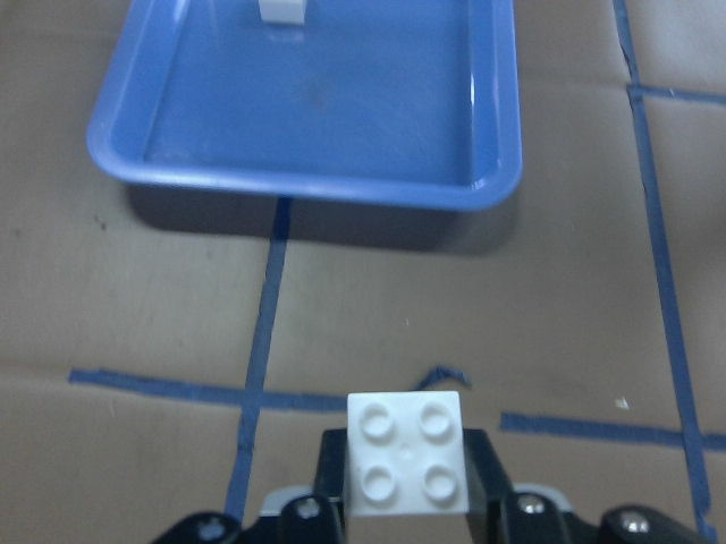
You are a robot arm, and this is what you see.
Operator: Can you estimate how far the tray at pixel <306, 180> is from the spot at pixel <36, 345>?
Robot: Approximately 179 mm.
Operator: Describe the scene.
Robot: A black gripper holds a white toy brick with four round studs over a brown surface marked with strips of blue tape. Beyond it is a blue tray with rounded corners, and another white object is partly visible in the tray at the top edge of the photo.
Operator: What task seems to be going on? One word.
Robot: Sorting
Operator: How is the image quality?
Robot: The image is somewhat soft and blurry, but the main objects are easy to make out.
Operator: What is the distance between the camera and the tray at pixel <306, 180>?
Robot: Approximately 308 mm.
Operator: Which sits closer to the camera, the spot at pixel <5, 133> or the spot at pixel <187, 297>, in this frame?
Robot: The spot at pixel <187, 297>.
